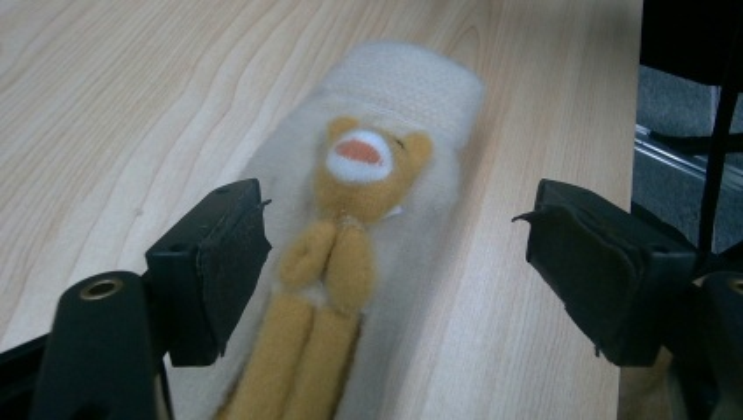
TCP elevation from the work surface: 7 centimeters
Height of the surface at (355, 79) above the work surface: 4 centimeters
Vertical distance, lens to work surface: 17 centimeters
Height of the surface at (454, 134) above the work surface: 4 centimeters
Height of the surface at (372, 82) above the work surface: 4 centimeters
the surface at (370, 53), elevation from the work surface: 4 centimeters
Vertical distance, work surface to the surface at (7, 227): 0 centimeters
